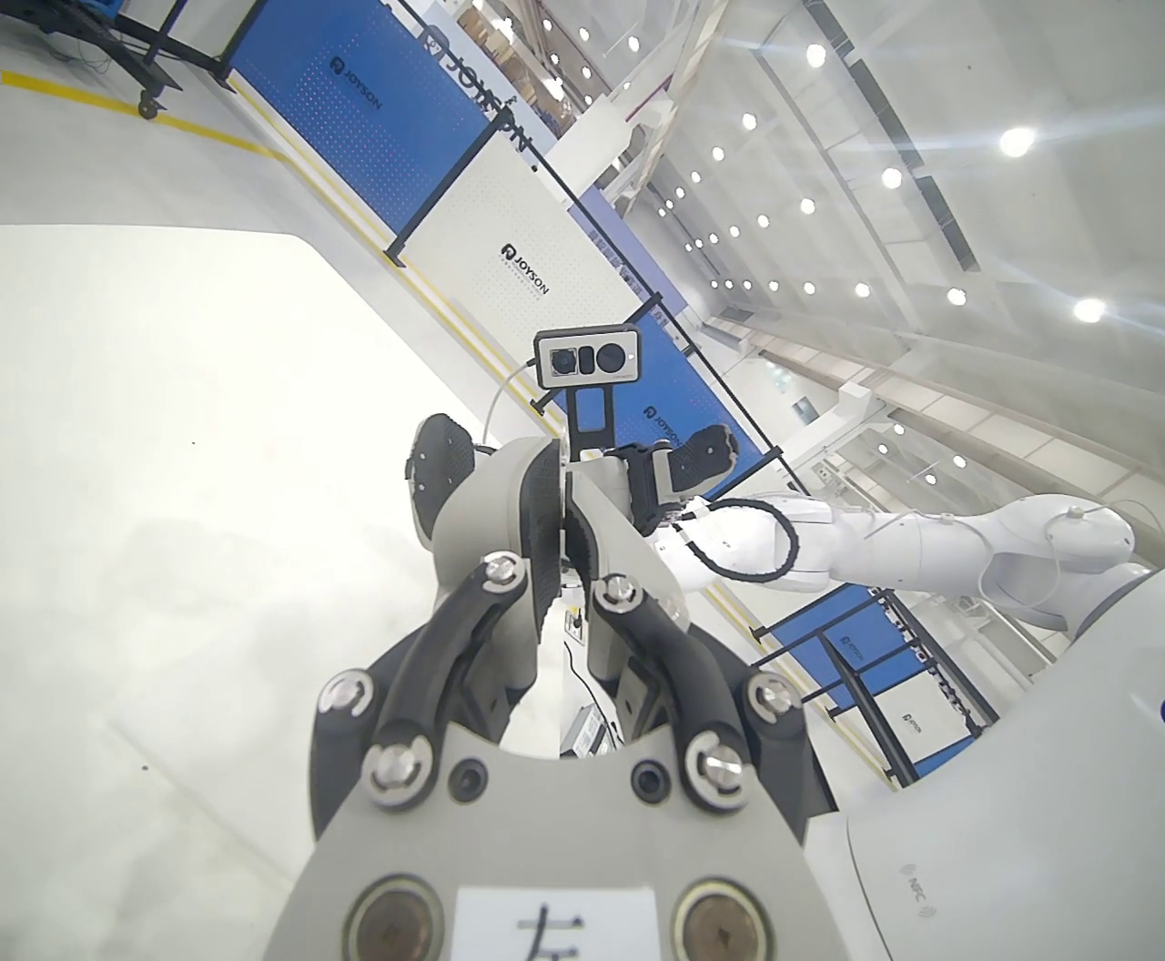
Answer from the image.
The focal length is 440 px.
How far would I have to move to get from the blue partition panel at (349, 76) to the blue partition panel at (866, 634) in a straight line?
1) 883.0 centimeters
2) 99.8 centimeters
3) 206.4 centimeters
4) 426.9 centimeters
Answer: 4) 426.9 centimeters
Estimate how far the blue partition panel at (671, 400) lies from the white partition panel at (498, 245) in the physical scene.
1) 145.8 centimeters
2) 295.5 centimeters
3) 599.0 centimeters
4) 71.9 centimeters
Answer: 1) 145.8 centimeters
